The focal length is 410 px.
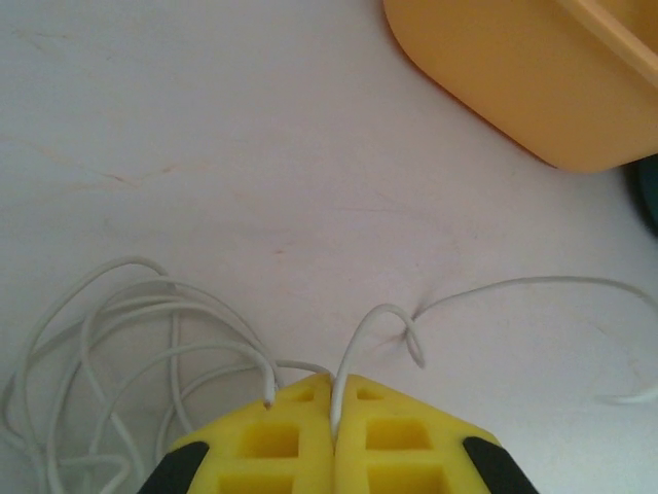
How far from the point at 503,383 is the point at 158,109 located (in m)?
0.153

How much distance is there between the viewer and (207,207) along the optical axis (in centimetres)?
12.4

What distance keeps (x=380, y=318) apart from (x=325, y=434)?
75 mm

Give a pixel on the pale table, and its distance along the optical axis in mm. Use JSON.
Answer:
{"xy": [206, 135], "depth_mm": 130}

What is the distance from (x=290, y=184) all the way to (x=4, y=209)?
0.260 ft

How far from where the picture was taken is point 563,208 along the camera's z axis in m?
0.187

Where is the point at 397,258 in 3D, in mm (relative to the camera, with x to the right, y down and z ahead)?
(24, 4, 146)

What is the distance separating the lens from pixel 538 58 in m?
0.136

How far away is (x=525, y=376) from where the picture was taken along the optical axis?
15.5 cm

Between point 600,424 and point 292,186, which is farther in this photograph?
point 600,424

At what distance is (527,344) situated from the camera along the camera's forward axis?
0.159m

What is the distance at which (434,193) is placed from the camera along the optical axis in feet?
0.525

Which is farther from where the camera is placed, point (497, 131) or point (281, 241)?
point (497, 131)

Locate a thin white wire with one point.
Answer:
(335, 386)

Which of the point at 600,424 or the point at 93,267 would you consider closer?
the point at 93,267

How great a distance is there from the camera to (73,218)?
0.359ft

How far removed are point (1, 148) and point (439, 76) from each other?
0.152m

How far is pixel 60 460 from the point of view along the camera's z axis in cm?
9.5

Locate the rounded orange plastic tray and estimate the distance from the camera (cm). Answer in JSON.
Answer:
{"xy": [513, 82], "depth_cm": 15.0}

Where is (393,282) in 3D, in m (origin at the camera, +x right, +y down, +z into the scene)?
(0.022, 0.013, 0.143)
